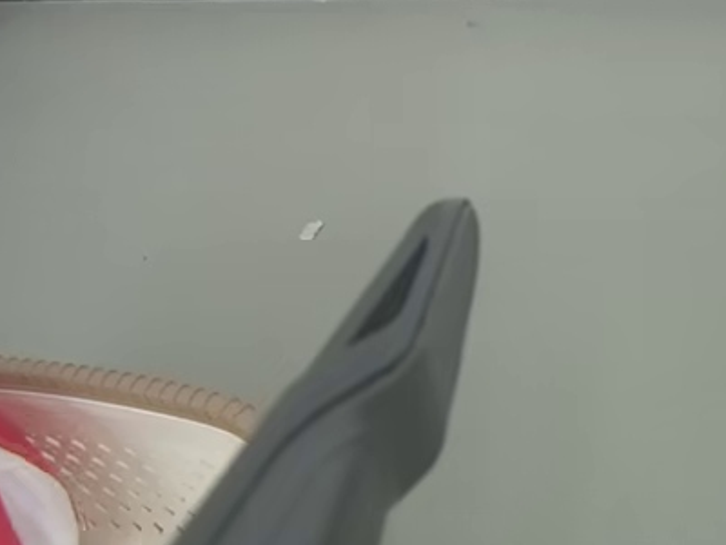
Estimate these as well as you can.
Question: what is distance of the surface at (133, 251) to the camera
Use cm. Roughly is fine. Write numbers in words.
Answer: Sixty-two centimetres.

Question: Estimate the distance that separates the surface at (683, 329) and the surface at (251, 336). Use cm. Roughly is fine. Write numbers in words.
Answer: Twenty-five centimetres.

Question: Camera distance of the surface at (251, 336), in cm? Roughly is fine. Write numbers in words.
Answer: Fifty-five centimetres.

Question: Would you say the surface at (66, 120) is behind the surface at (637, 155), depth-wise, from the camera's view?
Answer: Yes.

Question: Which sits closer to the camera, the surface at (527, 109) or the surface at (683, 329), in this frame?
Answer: The surface at (683, 329).

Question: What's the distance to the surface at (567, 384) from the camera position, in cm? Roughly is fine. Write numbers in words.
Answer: Forty-seven centimetres.

